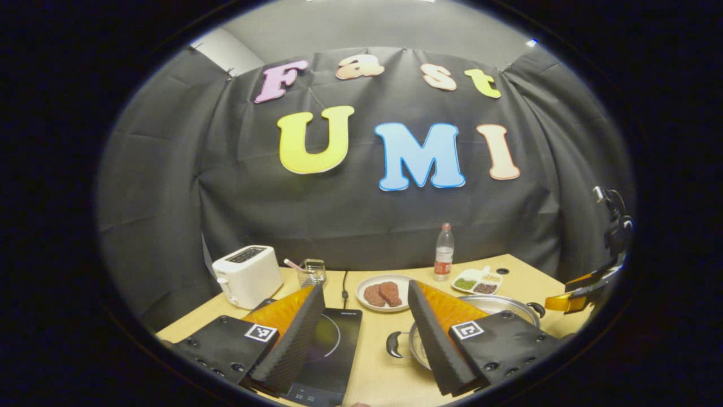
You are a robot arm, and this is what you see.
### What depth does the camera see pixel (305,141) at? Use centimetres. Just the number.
70.3

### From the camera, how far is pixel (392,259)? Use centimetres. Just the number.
71.6

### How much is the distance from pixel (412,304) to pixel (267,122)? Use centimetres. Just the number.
94.1

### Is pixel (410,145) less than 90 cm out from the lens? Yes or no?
yes

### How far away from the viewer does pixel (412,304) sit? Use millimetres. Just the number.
122

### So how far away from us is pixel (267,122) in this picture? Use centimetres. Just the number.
70.3

